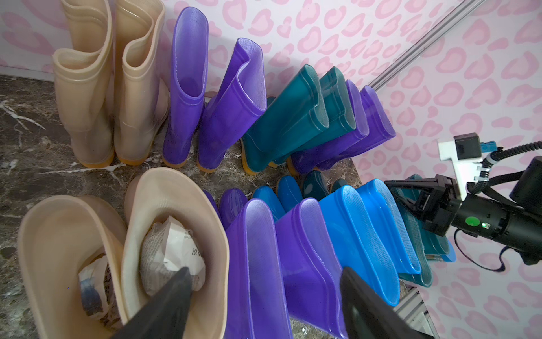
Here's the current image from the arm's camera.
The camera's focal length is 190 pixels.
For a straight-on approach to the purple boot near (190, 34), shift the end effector eleven centimetres to the left and thirteen centimetres up.
